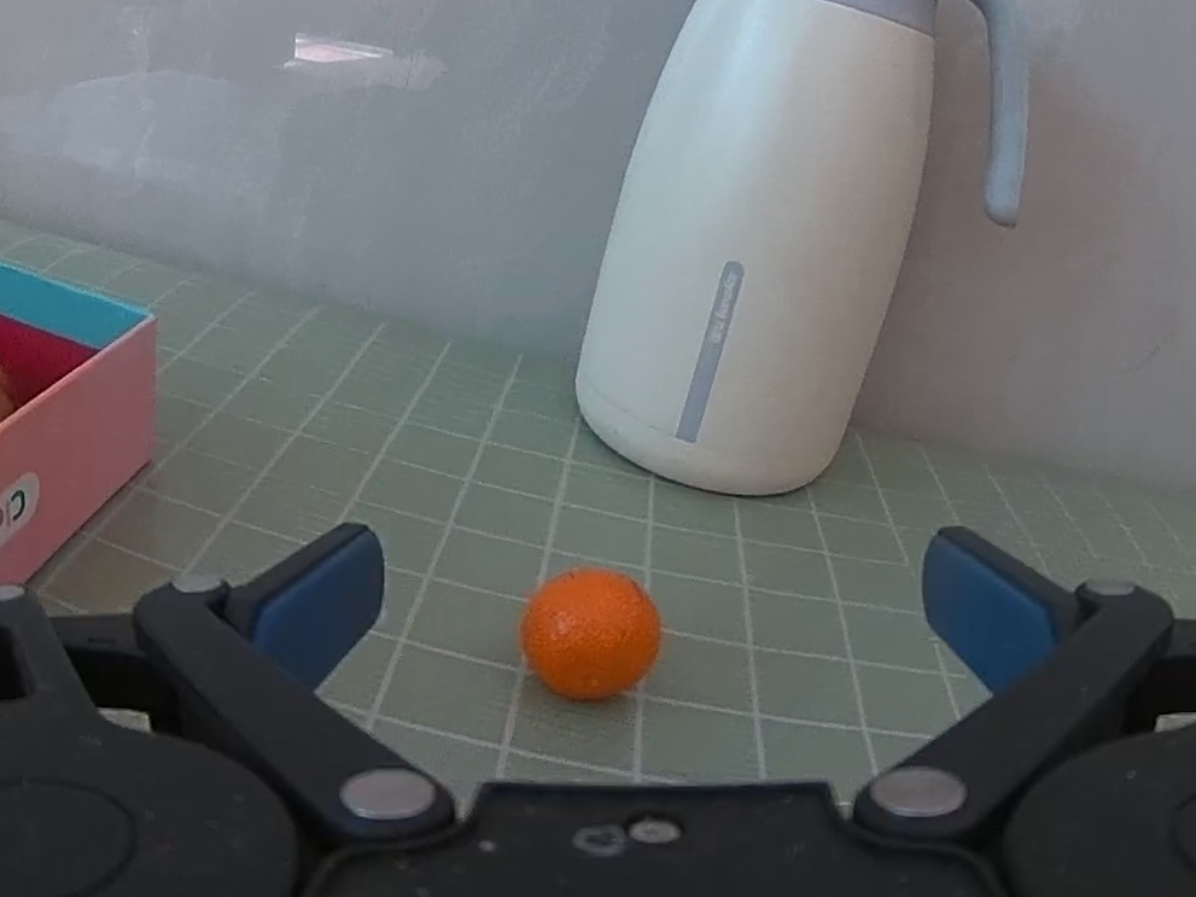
> Does the width of the orange fruit at (x=593, y=629) exceed 80mm? (Y/N)
N.
> Tell me the distance from the camera to the white thermos jug at (x=760, y=226).
Approx. 342mm.
> In this picture, how far from the camera is the orange fruit at (x=593, y=629)?
Approx. 230mm.
